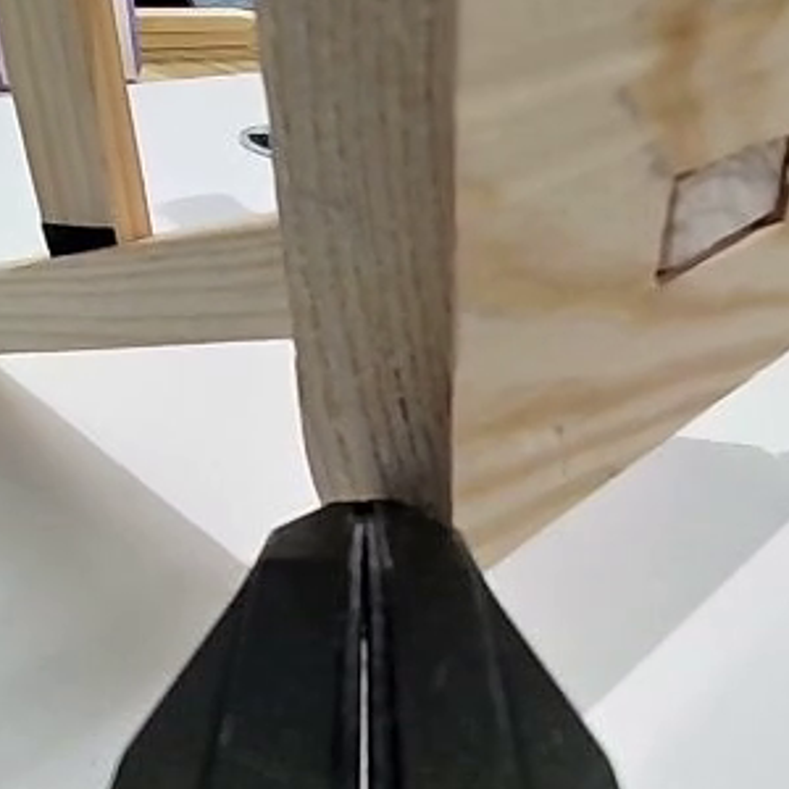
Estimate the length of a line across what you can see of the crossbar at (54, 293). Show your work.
Actual span ≈ 2.0 cm
Endpoints: (49, 258), (64, 351)
Apparent span = √((64 − 49)² + (351 − 258)²) = 94 px
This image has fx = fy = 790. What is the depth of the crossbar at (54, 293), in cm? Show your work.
Distance from the camera = focal length × actual span / apparent span = 790 × 2.0 / 94 = 16.8 cm
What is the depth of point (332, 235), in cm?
8.6
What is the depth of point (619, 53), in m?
0.083
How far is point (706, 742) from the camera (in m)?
0.188
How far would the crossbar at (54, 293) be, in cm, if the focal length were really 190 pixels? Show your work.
Distance from the camera = focal length × actual span / apparent span = 190 × 2.0 / 94 = 4.0 cm
